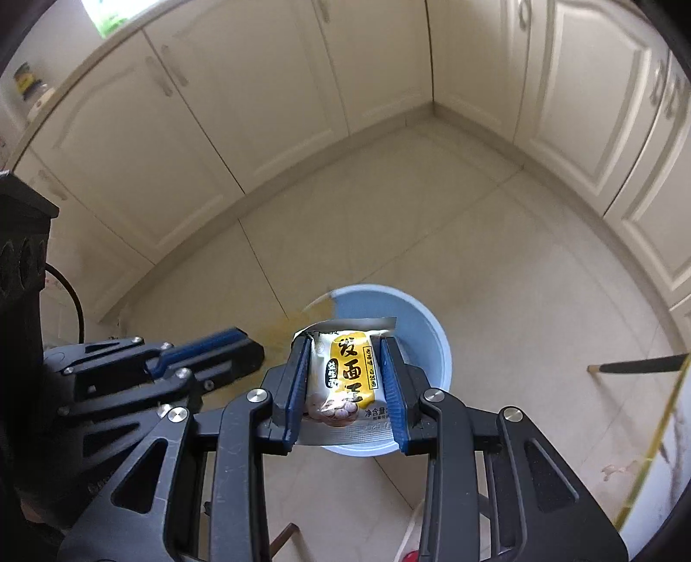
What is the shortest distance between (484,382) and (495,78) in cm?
84.2

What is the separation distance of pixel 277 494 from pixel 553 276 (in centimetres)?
76.0

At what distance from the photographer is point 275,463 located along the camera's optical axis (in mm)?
422

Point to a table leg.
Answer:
[638, 365]

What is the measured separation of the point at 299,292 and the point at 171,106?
0.581 metres

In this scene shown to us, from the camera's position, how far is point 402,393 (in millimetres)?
77

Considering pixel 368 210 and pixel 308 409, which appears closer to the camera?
pixel 308 409

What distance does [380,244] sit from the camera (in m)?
0.638

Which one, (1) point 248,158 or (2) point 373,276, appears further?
(1) point 248,158

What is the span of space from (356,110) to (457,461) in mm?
934

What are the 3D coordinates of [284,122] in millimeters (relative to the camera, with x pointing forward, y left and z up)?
(674, 169, 457)

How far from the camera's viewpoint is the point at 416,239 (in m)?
0.625

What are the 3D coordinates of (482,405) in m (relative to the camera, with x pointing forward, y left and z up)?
(0.405, -0.259, -0.236)

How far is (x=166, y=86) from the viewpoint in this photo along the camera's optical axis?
1.330 ft

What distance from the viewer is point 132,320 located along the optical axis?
2.283 ft

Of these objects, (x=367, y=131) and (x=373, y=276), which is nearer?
(x=373, y=276)

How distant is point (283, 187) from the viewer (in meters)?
0.835

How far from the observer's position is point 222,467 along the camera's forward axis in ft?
0.145
